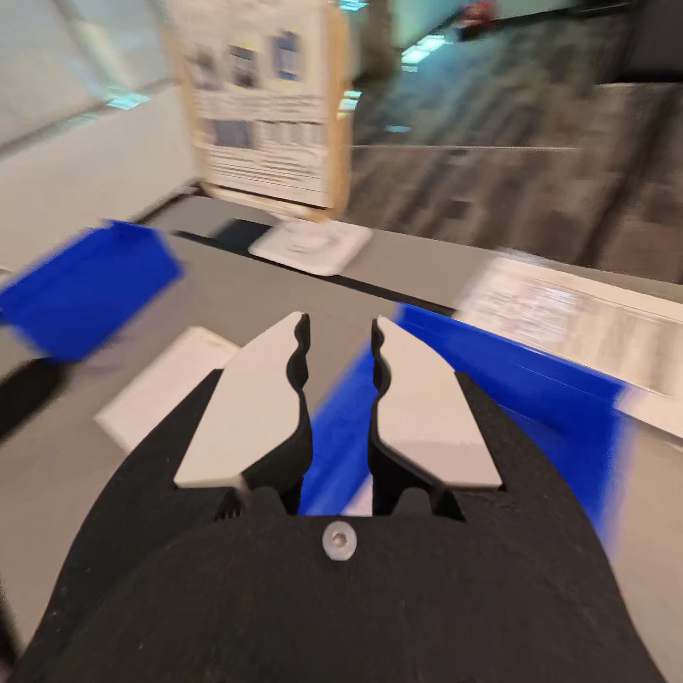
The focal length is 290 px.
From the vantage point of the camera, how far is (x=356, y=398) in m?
0.316

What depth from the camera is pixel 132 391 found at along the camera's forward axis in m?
0.466

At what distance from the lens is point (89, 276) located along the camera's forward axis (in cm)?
65.5

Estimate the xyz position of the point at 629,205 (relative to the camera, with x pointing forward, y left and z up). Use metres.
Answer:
(1.563, -1.568, 0.740)

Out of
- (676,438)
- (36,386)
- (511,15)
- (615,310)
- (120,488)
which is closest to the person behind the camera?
(120,488)

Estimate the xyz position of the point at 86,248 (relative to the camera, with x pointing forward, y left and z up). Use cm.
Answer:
(63.9, 56.9, 20.7)

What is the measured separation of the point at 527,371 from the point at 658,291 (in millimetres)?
293

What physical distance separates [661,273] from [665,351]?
1.394m

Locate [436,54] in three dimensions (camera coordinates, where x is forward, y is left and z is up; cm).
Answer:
(449.2, -148.6, 450.3)

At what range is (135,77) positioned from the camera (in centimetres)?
242.2

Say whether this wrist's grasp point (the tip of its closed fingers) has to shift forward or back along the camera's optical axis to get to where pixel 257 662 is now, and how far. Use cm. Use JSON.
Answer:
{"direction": "back", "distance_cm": 10.6}

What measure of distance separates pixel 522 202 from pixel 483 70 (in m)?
3.162

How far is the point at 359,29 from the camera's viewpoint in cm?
405.5

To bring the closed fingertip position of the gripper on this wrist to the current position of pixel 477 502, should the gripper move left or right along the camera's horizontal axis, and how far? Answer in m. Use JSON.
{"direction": "right", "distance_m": 0.028}

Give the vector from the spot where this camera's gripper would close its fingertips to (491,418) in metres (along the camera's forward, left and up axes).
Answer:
(-0.066, -0.041, -0.031)

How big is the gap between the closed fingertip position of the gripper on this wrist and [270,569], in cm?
10.8

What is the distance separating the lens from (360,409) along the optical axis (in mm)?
329

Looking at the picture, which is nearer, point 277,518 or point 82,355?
point 277,518

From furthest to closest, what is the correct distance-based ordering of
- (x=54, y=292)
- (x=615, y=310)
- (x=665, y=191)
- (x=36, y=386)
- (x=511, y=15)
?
(x=511, y=15)
(x=665, y=191)
(x=54, y=292)
(x=36, y=386)
(x=615, y=310)

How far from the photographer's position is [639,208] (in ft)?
5.015

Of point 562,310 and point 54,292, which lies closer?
point 562,310

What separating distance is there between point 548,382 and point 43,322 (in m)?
0.706

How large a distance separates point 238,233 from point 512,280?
61.1cm

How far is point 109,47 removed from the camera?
2.243m

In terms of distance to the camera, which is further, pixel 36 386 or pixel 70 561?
pixel 36 386

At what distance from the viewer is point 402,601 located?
42mm

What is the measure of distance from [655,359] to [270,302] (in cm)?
55.0
